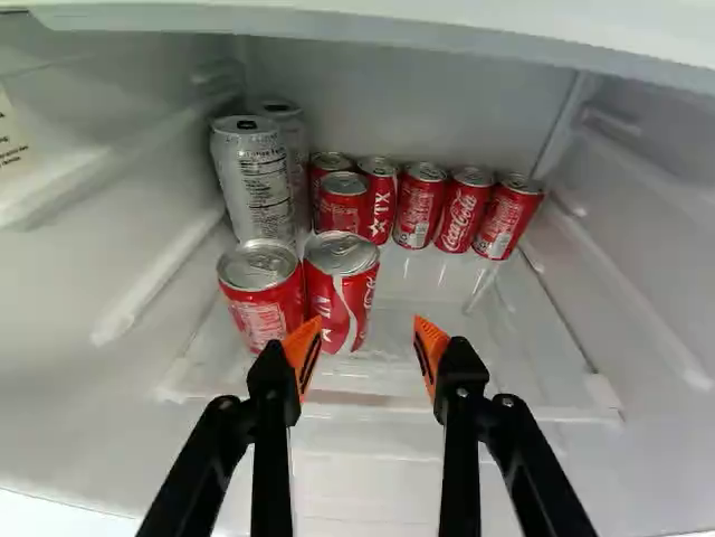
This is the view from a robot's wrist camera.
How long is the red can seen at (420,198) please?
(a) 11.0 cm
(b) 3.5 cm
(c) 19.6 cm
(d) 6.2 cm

a

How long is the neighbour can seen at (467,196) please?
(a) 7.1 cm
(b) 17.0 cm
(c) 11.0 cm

c

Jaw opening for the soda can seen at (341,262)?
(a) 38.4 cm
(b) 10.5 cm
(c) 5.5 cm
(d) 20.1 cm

c

